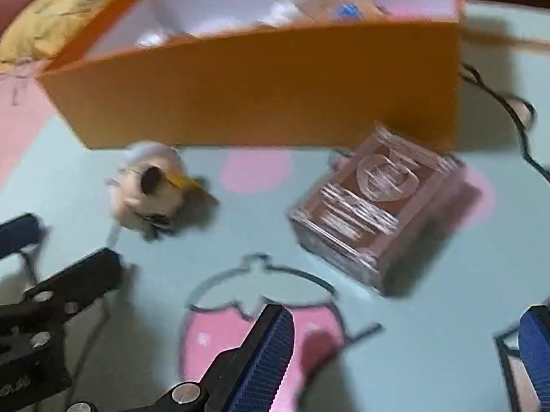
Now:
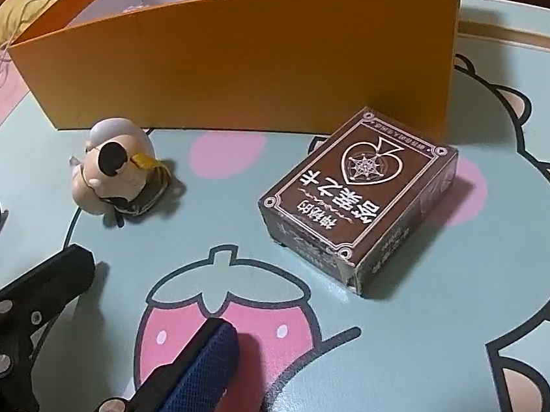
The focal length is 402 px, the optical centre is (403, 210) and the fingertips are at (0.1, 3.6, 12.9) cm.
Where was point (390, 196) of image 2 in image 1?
[405, 207]
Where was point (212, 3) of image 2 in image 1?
[235, 39]
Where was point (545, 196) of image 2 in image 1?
[548, 200]
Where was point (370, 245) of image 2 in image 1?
[389, 251]
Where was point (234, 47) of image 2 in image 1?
[258, 78]
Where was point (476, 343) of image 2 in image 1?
[484, 336]
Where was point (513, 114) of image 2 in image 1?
[519, 122]
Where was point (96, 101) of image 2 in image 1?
[125, 124]
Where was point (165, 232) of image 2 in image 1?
[201, 244]
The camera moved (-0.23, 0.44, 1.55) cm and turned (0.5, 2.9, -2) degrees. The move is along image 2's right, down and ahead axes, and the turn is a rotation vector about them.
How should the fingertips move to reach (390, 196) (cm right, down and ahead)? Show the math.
Match in image 1: (405, 207)
Lens distortion: small
Corrected for the turn = (405, 207) rotated by (-0.5, -2.9, 2) degrees = (385, 210)
Parallax in y = 210 − 196 = 14 px
Pixels from centre = 210 − 210 = 0 px
Depth = (focal length × move down − pixels from centre × move ahead) / parallax = (402 × 0.44 − 0 × 1.55) / 14 = (176.88 − 0) / 14 = 176.88 / 14 = 12.6 cm
Right of the camera = (x − centre x) × depth / focal length = (390 − 403) × 12.6 / 402 = -0.4 cm
Down from the camera = (y − centre y) × depth / focal length = (196 − 210) × 12.6 / 402 = -0.4 cm
From the fingertips = (right, down, depth) − fingertips = (-0.4, -0.4, 12.6) − (0.1, 3.6, 12.9) = (-0.5, -4.0, -0.3) cm
Would closing now pinch that exact spot? no
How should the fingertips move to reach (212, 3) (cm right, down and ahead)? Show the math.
Match in image 1: (235, 39)
Lens distortion: too large to triangulate
Depth ≈ 11.3 cm
Right of the camera ≈ -6.6 cm
Down from the camera ≈ -7.1 cm
From the fingertips = (right, down, depth) − fingertips = (-6.6, -7.1, 11.3) − (0.1, 3.6, 12.9) = (-6.7, -10.7, -1.6) cm
Would closing now pinch that exact spot? no
